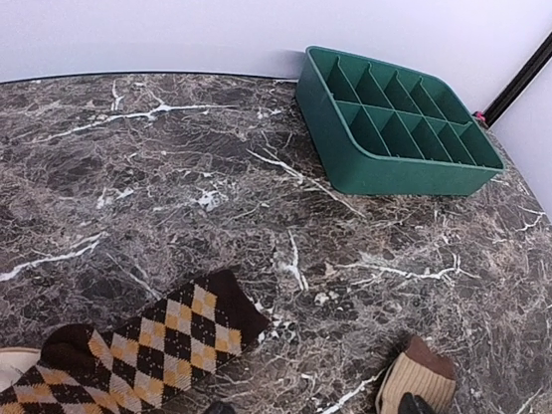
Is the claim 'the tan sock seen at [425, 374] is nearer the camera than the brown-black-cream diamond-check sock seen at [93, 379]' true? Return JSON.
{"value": "no"}

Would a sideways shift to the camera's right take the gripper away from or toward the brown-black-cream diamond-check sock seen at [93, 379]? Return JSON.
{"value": "away from"}

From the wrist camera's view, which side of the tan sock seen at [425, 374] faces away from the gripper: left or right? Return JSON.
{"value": "right"}

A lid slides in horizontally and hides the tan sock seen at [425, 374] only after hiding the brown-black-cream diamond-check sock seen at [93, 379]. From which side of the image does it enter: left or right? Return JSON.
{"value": "left"}

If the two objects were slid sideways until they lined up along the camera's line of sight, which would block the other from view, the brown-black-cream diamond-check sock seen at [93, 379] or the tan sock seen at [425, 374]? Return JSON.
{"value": "the brown-black-cream diamond-check sock"}

